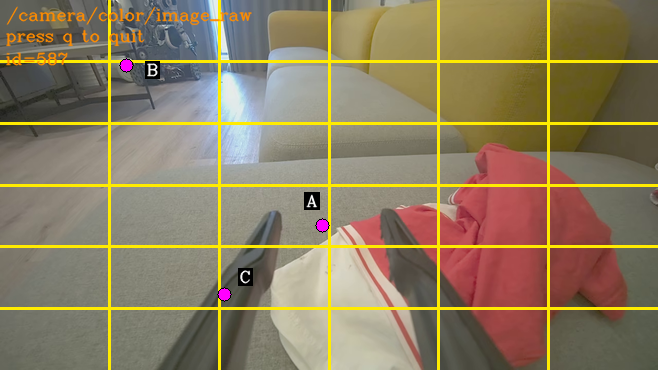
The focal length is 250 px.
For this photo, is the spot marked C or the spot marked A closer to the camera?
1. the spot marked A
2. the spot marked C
2

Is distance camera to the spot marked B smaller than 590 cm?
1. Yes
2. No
1

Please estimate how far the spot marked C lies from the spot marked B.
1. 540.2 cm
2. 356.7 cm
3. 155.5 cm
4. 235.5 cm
2

